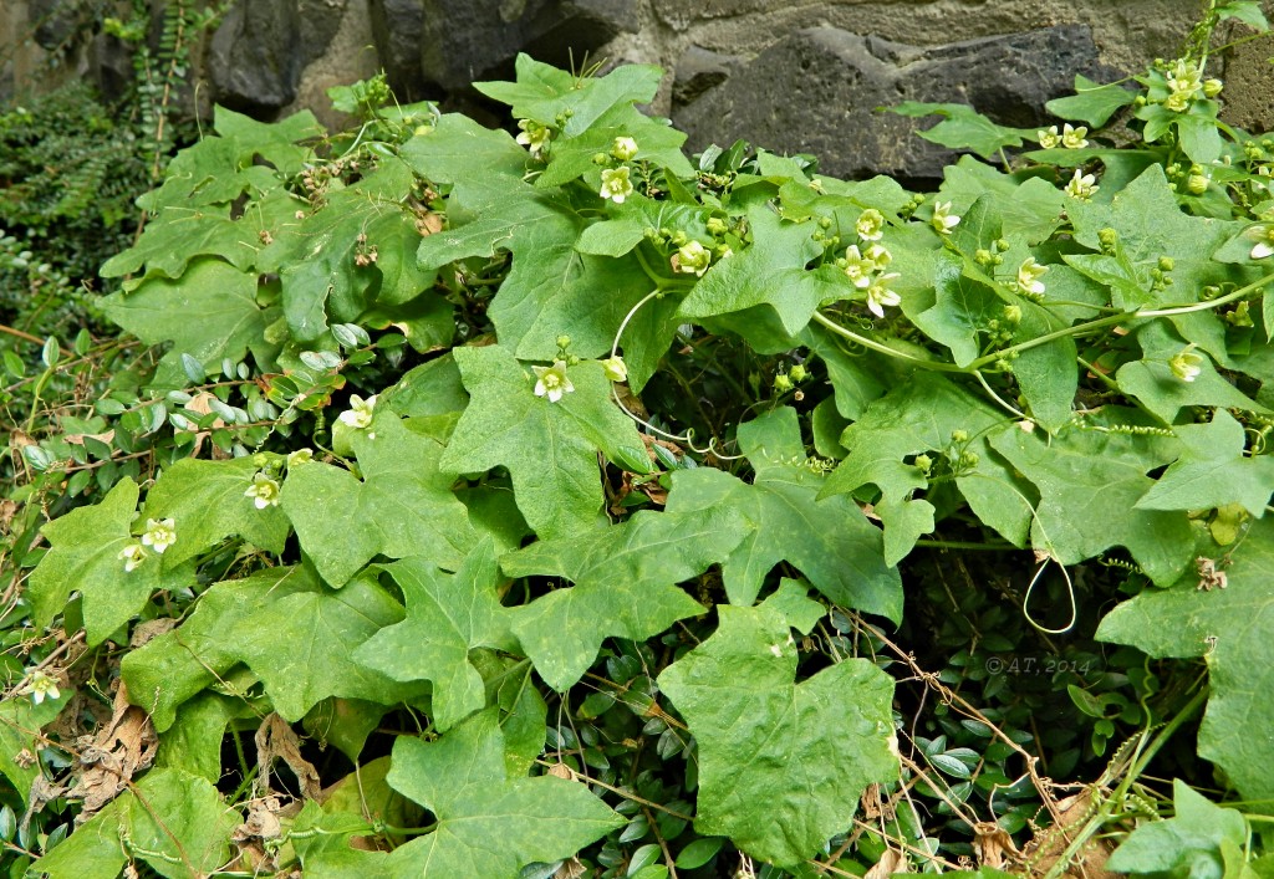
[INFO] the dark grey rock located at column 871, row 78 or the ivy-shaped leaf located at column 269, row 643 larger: the dark grey rock
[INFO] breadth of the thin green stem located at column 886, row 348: 0.1 inches
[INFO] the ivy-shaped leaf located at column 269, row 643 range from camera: 17.0 inches
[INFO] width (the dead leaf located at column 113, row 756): 0.9 inches
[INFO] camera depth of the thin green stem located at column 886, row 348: 18.7 inches
